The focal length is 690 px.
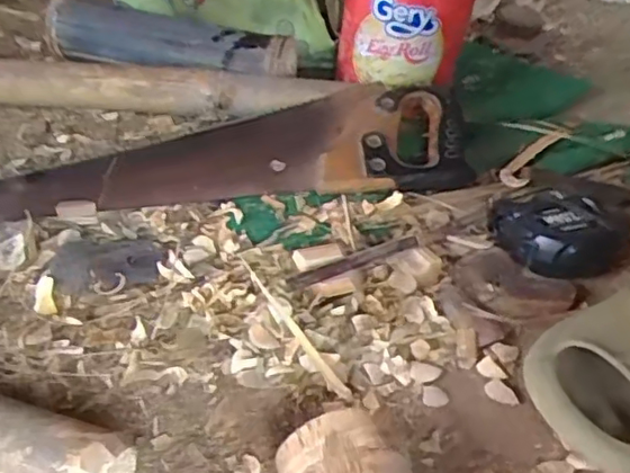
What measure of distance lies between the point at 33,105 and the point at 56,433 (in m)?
0.441

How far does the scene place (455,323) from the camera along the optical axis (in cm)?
51.8

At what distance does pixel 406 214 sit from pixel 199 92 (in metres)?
0.233

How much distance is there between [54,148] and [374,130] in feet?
0.984

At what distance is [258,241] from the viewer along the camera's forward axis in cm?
55.1

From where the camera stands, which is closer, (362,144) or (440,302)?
(440,302)

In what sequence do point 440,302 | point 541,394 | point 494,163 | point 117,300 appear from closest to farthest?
1. point 541,394
2. point 117,300
3. point 440,302
4. point 494,163

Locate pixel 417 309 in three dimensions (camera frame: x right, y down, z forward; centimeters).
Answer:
(7.7, 5.5, 52.1)

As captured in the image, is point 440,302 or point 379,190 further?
point 379,190

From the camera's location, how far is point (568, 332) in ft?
1.525

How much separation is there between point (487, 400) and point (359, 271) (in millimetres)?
134

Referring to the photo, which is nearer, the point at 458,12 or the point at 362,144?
the point at 362,144

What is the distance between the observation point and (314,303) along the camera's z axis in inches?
19.74

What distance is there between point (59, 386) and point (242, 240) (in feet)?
0.593

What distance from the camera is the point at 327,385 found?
46.6 centimetres

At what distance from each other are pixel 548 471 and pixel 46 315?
1.132 feet

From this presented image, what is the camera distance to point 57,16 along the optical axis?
2.382 ft

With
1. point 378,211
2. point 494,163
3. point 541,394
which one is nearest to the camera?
point 541,394

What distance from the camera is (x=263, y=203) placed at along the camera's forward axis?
23.07 inches

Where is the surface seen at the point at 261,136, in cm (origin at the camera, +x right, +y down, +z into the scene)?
(-4.9, -9.1, 62.4)

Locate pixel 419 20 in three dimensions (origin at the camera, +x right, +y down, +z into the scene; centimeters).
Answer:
(10.3, -21.4, 68.8)

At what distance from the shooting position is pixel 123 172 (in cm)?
57.3

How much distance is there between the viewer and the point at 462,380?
48.2cm
